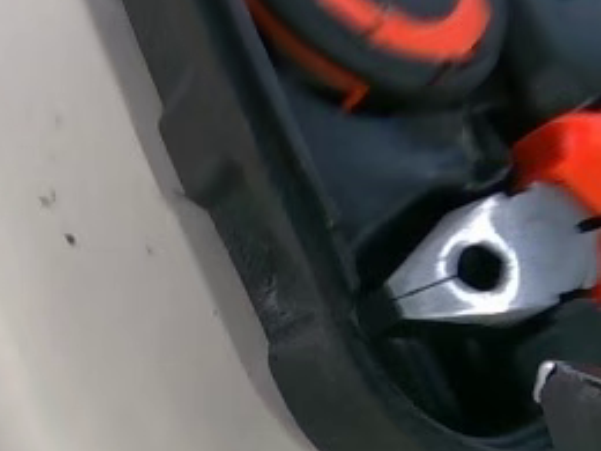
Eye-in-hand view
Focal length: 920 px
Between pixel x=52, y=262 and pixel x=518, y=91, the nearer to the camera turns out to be pixel x=52, y=262.
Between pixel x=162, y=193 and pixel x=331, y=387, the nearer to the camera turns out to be pixel x=331, y=387.
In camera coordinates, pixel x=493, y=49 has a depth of 7.1 inches.
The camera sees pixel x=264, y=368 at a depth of 6.3 inches.
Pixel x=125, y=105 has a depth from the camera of 6.7 inches.
